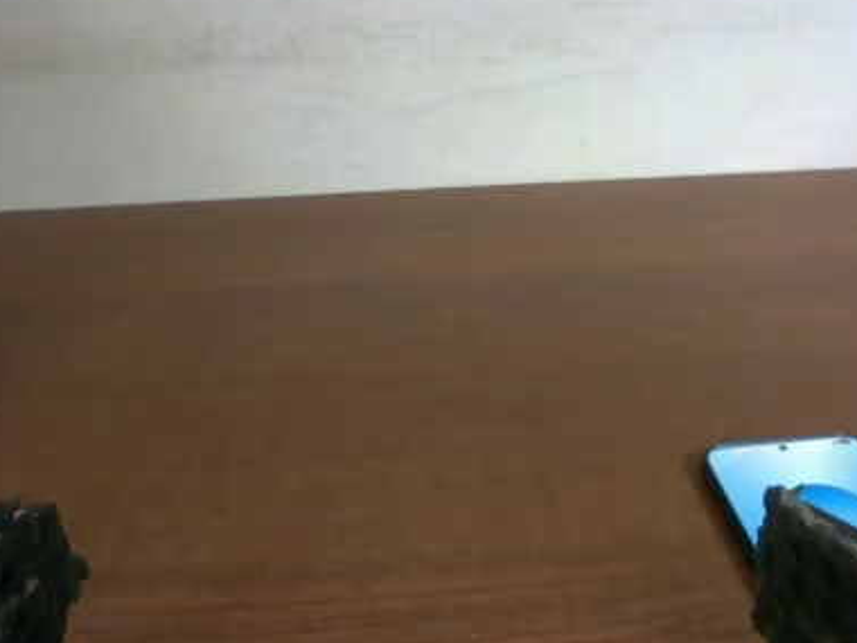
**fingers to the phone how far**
About 29 cm

